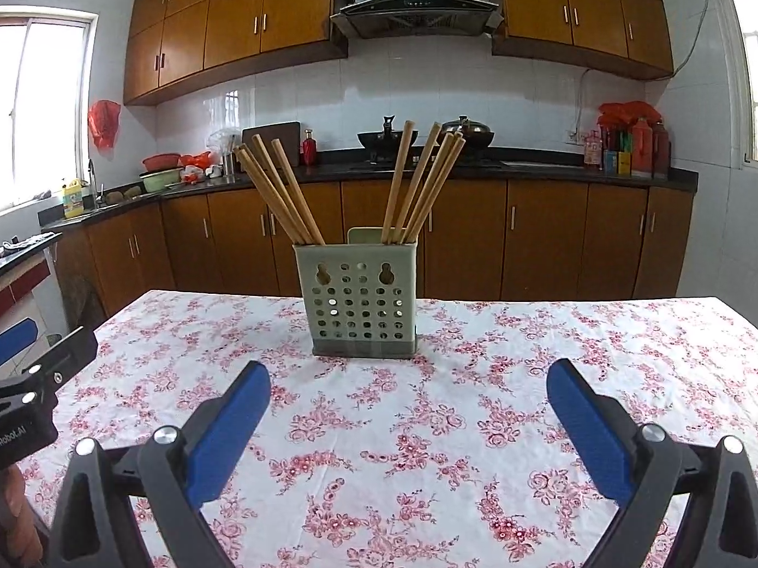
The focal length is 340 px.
The perforated green holder at x=360, y=283 width? (in centimeters)
12.5
Straight-line distance, the chopstick at x=397, y=187 to the perforated green holder at x=360, y=283? (in centimeters)
11.5
how far away is the pot at x=479, y=136 from the camera in this shot
(in centimeters)
152.1
From this vantage point, how far off is the floral cloth at x=424, y=488? (in centimeters)
21.9
